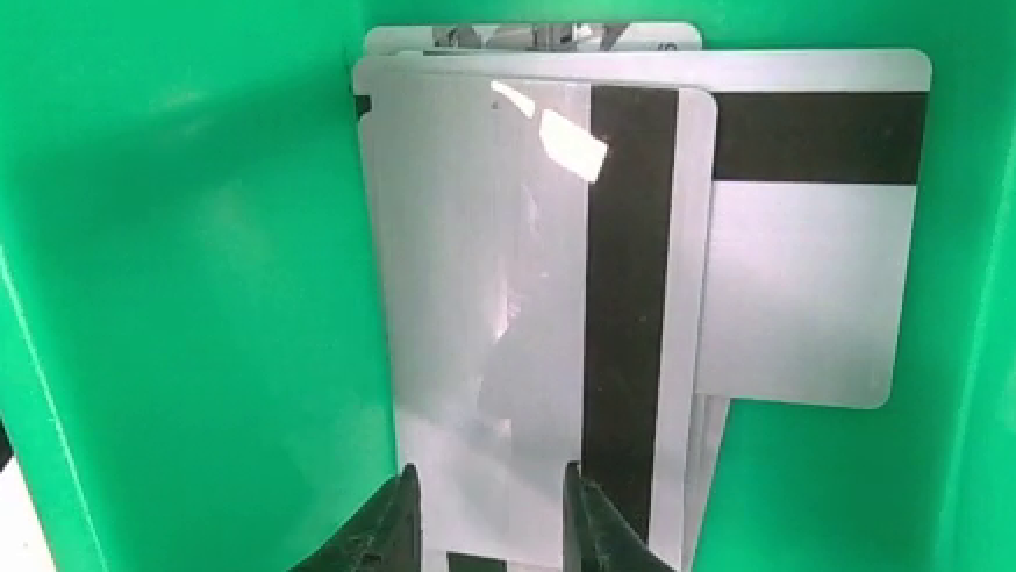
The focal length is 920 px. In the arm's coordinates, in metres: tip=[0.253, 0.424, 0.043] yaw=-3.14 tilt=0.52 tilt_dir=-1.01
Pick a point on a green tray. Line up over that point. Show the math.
Green tray: at (115, 12)
Spot straight below the gripper: (524, 443)
Gap right in the picture: about -0.030 m
Gap up in the picture: about 0.075 m
Picture right, in the arm's axes = (cos(yaw), sin(yaw)) = (cos(-3.14), sin(-3.14)) = (-1.000, -0.002)
Picture up, in the arm's axes = (-sin(yaw), cos(yaw)) = (0.002, -1.000)
Move = gap right * picture right + gap up * picture up = -0.030 * (-1.000, -0.002) + 0.075 * (0.002, -1.000) = (0.030, -0.075) m
Target = tip + move = (0.253, 0.424) + (0.030, -0.075) = (0.283, 0.349) m
Distance to move = sqrt(0.030^2 + (-0.075)^2) = 0.081 m
Lined up to begin with (within 0.02 m)? 0.081 >= 0.02, so no
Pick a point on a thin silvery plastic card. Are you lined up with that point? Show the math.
Thin silvery plastic card: at (538, 208)
Spot straight below the gripper: (524, 443)
Gap right in the picture: about 0.004 m
Gap up in the picture: about 0.044 m
Picture right, in the arm's axes = (cos(yaw), sin(yaw)) = (cos(-3.14), sin(-3.14)) = (-1.000, -0.002)
Picture up, in the arm's axes = (-sin(yaw), cos(yaw)) = (0.002, -1.000)
Move = gap right * picture right + gap up * picture up = 0.004 * (-1.000, -0.002) + 0.044 * (0.002, -1.000) = (-0.004, -0.044) m
Target = tip + move = (0.253, 0.424) + (-0.004, -0.044) = (0.249, 0.380) m
Distance to move = sqrt((-0.004)^2 + (-0.044)^2) = 0.044 m
Lined up (within 0.02 m)? 0.044 >= 0.02, so no
